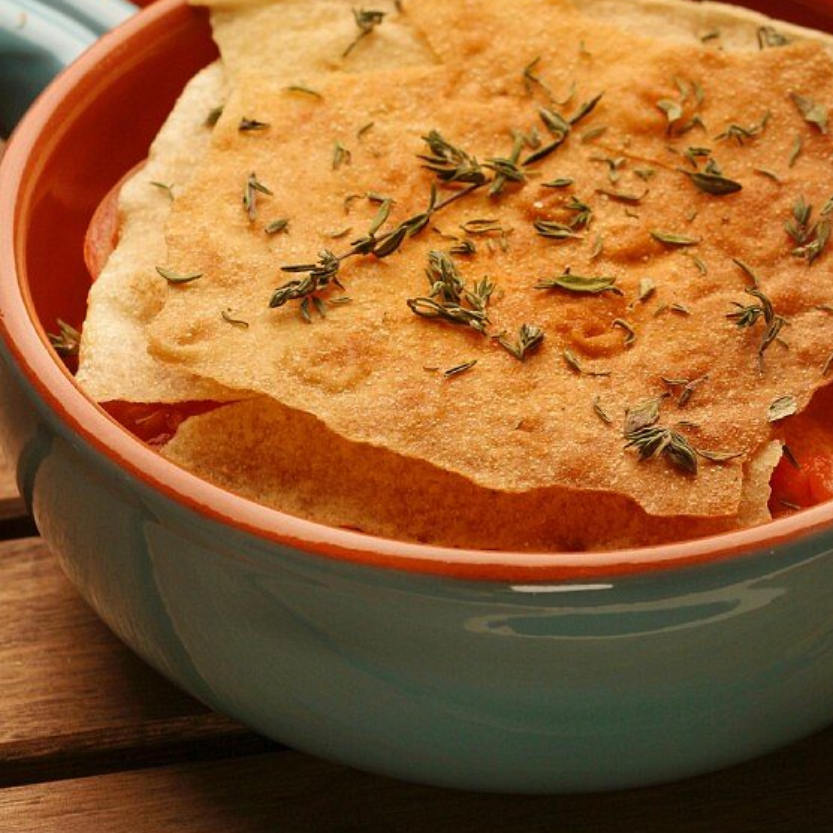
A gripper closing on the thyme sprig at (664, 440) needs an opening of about 0.4 inches.
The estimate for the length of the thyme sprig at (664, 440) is 0.6 inches.
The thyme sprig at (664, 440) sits 17.5 inches from the camera.
